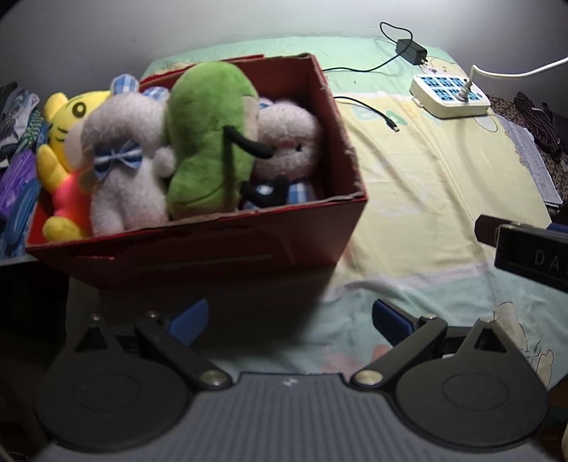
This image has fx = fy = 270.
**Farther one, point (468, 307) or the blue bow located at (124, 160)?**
It would be point (468, 307).

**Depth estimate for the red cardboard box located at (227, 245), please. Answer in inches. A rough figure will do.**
7 inches from the camera.

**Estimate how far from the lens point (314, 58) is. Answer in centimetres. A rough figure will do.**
The camera is 23 centimetres from point (314, 58).

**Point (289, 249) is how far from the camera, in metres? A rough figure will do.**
Depth: 0.21 metres.

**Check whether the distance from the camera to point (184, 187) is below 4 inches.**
No.

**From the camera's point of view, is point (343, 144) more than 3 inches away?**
Yes.

